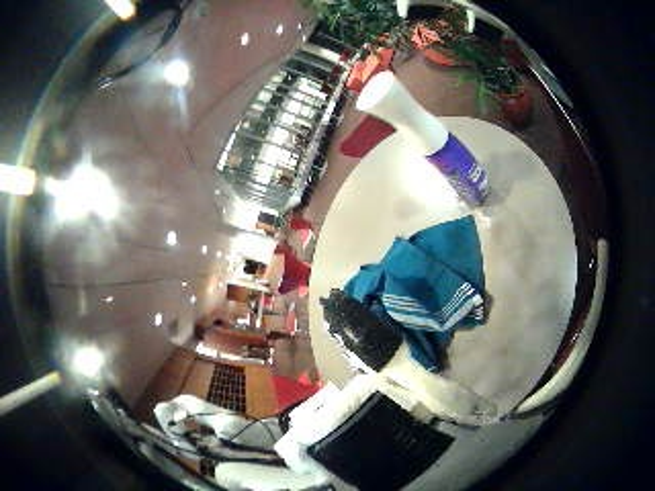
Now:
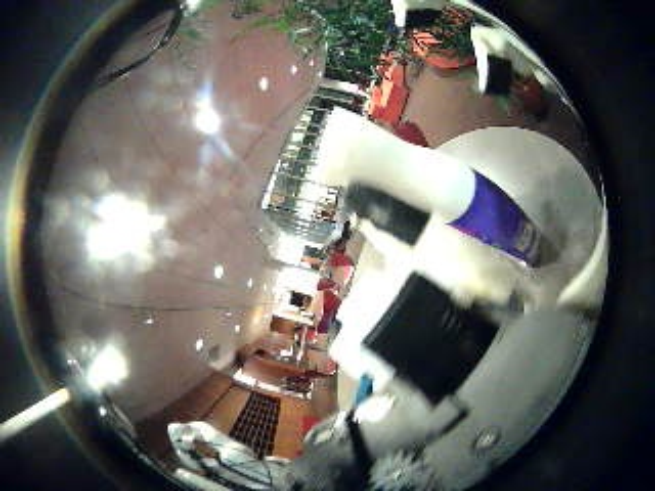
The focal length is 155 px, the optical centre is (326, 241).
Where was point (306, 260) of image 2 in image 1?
[260, 227]
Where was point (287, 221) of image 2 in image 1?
[243, 185]
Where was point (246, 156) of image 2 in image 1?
[210, 111]
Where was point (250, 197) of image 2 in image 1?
[206, 157]
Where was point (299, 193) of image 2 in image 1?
[259, 155]
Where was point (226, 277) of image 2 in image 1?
[179, 245]
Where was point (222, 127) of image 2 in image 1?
[190, 80]
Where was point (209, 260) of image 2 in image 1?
[162, 228]
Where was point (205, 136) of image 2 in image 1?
[172, 88]
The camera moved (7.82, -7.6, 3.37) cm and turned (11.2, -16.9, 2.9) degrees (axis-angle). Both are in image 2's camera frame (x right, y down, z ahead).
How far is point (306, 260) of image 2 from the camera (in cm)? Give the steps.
Same point in image 1: (260, 227)
Lens distortion: small
With the camera's turn undone = (260, 227) rotated by (-11.2, 16.9, -2.9) degrees = (309, 260)
Parallax in x = 309 - 306 = 3 px, too small to triangulate
Estimated depth: about 568.1 cm
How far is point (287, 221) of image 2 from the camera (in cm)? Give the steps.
Same point in image 1: (243, 185)
Lens distortion: too large to triangulate
Estimated depth: about 521.9 cm
